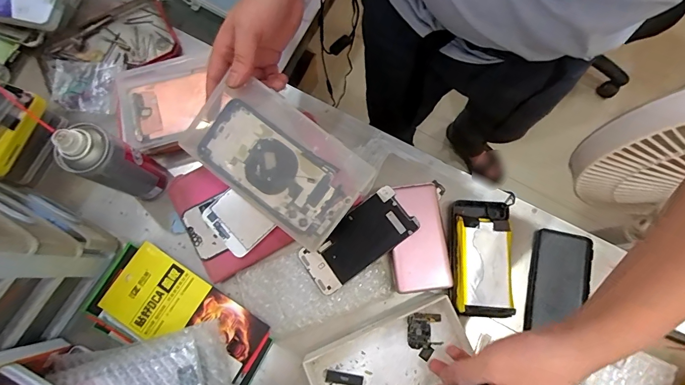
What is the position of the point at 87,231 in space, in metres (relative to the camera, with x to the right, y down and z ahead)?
(-0.294, 0.045, 0.418)

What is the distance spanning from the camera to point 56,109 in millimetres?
474

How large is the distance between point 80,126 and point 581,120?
4.823 feet

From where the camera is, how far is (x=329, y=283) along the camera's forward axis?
1.420 feet

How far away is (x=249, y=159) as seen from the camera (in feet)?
1.243

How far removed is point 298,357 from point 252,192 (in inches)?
7.99

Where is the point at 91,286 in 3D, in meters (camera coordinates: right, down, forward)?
(-0.302, 0.113, 0.436)

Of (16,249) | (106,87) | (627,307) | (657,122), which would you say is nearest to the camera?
(627,307)

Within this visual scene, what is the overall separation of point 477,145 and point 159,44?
0.888m

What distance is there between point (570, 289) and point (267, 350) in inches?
14.73

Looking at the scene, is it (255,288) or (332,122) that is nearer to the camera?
(255,288)

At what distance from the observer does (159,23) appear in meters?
0.509

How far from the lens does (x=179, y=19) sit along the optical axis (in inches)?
21.32

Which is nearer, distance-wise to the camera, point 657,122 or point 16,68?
point 657,122

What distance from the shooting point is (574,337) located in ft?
0.878

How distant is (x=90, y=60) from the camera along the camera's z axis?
1.599ft

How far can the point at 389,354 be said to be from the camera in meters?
0.428

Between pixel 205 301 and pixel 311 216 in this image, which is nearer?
pixel 311 216

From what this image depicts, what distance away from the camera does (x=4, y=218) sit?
0.332 metres

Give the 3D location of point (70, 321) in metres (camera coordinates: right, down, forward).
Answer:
(-0.324, 0.154, 0.432)

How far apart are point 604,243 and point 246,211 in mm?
439

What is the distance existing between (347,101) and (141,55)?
0.788m

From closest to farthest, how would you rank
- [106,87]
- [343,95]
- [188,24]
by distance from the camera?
[106,87], [188,24], [343,95]
